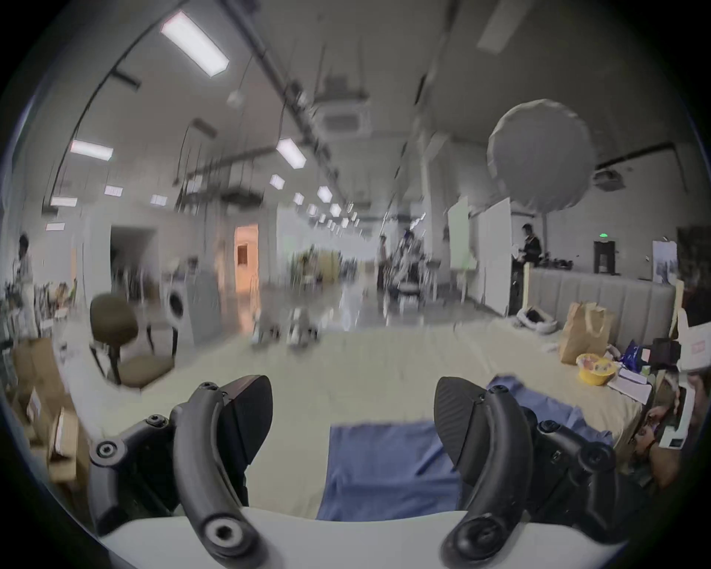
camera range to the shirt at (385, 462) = 0.33 m
